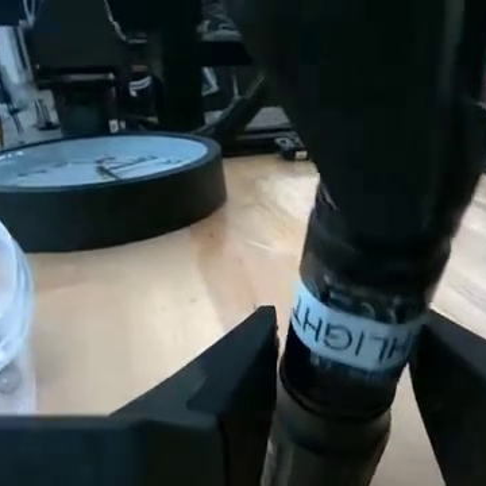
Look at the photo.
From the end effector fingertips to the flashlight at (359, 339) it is 3 cm.
